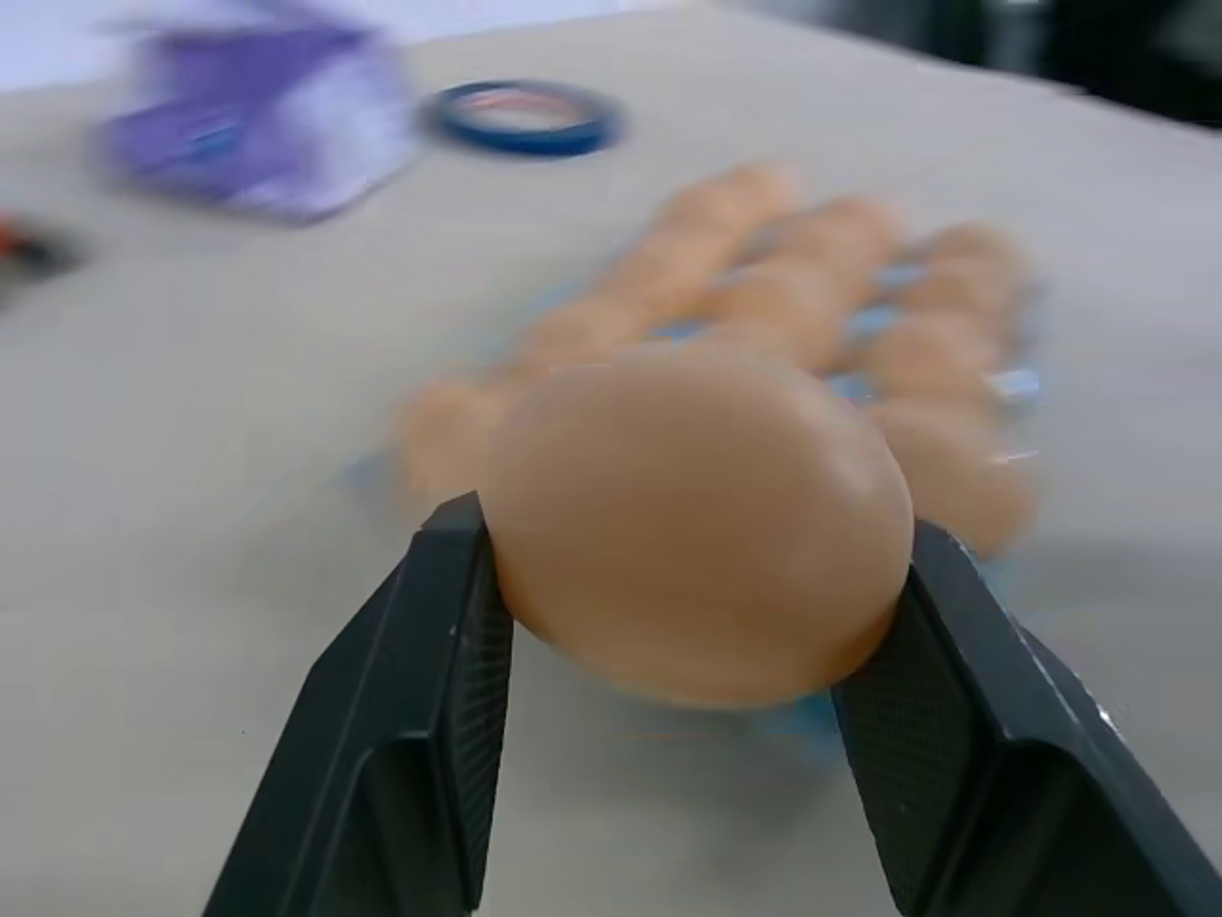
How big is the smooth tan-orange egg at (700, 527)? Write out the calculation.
Actual size ≈ 4.3 cm
Edges: (489, 485), (906, 568)
Size in the image = √((906 - 489)² + (568 - 485)²) = 425 px
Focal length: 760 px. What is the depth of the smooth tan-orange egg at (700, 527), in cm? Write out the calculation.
Depth = focal length · actual size / size in the image = 760 · 4.3 / 425 = 7.7 cm
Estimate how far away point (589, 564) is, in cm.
7.5
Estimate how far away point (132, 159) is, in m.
0.341
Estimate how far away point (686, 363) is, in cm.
7.7
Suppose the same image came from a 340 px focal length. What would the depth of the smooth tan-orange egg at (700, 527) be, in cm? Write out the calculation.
Depth = focal length · actual size / size in the image = 340 · 4.3 / 425 = 3.4 cm
